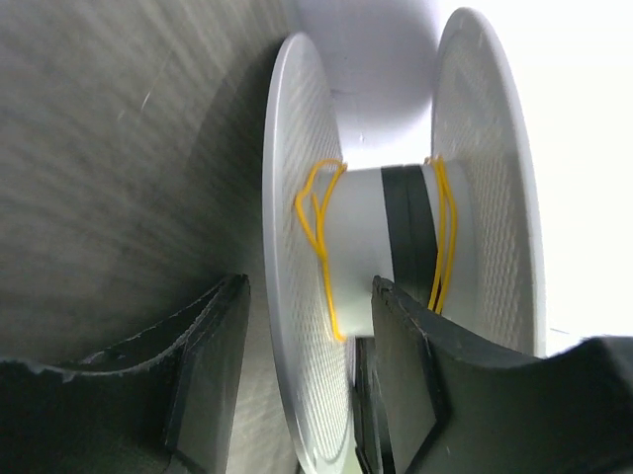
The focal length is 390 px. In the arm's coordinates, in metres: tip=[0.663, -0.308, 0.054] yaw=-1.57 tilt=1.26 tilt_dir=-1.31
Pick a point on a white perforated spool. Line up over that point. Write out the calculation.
White perforated spool: at (302, 133)
Going straight down, the gripper lands at: (308, 286)
Gap right in the image ≈ 0.034 m
Gap up in the image ≈ 0.047 m
Image right, in the arm's axes = (cos(yaw), sin(yaw)) = (cos(-1.57), sin(-1.57)) = (0.001, -1.000)
Image up, in the arm's axes = (-sin(yaw), cos(yaw)) = (1.000, 0.001)
Move = gap right × image right + gap up × image up = 0.034 × (0.001, -1.000) + 0.047 × (1.000, 0.001) = (0.047, -0.034) m
Goal = tip + move = (0.663, -0.308) + (0.047, -0.034) = (0.710, -0.342) m
Distance to move = √(0.047² + (-0.034)²) = 0.058 m
Lined up already (within 0.02 m)? 0.058 ≥ 0.02, so no
